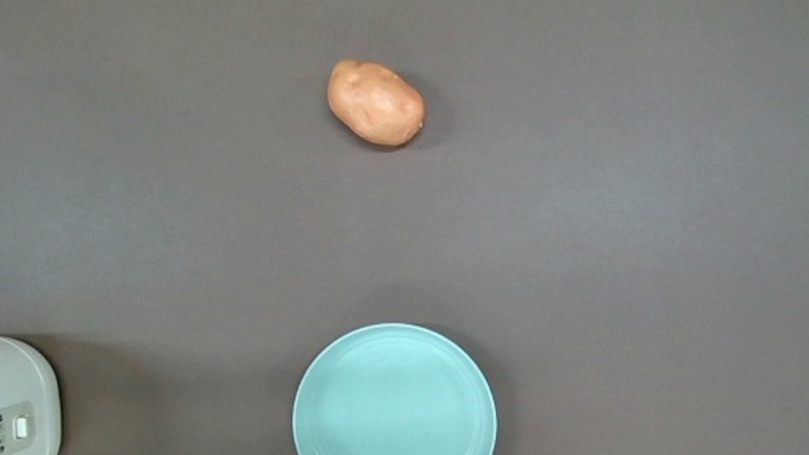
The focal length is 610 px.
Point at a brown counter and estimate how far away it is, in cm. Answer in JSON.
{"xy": [738, 252], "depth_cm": 60.8}
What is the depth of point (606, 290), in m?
0.611
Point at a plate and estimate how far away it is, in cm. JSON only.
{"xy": [394, 423], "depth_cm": 61.5}
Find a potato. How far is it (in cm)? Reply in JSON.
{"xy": [375, 104], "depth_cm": 54.6}
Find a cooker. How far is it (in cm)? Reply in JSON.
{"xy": [7, 419], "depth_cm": 53.6}
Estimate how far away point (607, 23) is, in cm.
59.1
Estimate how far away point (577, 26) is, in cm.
59.1
